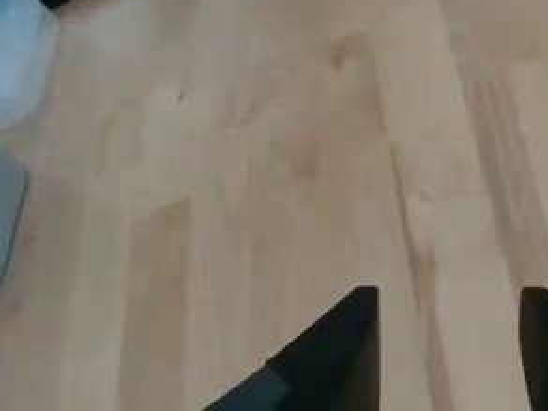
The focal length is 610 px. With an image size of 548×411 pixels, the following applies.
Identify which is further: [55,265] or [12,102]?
[12,102]

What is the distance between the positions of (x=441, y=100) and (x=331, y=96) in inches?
3.03

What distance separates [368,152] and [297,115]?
0.216 ft

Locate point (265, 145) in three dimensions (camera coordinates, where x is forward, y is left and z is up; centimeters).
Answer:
(39.9, 0.3, 3.8)

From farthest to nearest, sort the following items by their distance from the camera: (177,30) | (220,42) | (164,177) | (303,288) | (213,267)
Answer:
(177,30) → (220,42) → (164,177) → (213,267) → (303,288)

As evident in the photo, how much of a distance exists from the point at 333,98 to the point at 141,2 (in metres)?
0.259

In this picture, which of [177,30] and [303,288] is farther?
[177,30]

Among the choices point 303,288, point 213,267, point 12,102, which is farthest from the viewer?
point 12,102

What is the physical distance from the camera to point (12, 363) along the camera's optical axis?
0.441 meters

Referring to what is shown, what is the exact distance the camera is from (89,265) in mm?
443

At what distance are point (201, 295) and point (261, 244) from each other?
1.83 inches

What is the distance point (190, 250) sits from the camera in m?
0.395

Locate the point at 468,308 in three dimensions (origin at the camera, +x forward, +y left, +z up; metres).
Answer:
(0.274, -0.091, -0.049)

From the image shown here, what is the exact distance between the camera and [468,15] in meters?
0.353

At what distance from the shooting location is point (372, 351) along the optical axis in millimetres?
90

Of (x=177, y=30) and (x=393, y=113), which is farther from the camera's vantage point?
(x=177, y=30)

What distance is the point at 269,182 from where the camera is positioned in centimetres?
38.2

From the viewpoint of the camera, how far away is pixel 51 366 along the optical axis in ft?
1.369

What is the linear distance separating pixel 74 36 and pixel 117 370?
34.4cm

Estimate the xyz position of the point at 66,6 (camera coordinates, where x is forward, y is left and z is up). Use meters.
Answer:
(0.638, 0.194, 0.192)

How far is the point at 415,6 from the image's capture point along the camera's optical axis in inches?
14.95

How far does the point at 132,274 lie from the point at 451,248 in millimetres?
215

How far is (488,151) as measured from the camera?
1.000 feet
